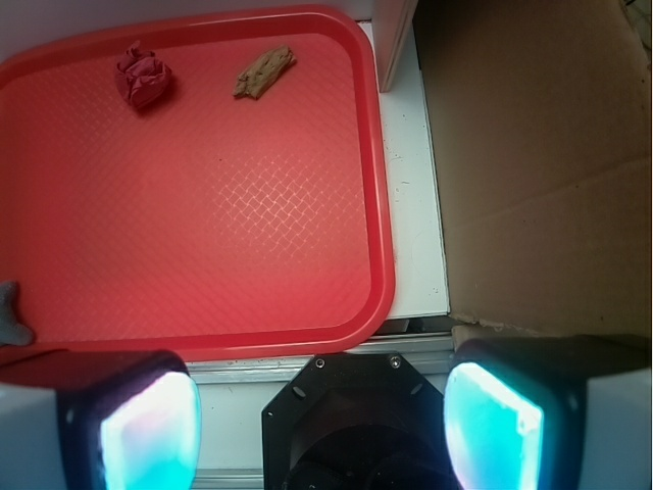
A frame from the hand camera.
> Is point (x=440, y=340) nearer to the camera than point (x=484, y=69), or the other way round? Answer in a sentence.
Point (x=484, y=69) sits closer.
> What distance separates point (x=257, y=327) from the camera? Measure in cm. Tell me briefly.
28.3 centimeters.
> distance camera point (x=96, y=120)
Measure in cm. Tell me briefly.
30.6 centimeters from the camera.
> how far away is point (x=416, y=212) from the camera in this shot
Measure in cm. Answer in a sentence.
It's about 29.5 centimeters away.
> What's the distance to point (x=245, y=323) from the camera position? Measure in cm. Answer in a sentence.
That's 28.4 centimeters.
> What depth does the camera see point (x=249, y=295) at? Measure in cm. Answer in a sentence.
Point (x=249, y=295) sits about 28.6 centimeters away.
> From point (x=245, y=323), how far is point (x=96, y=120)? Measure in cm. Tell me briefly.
23.8 centimeters
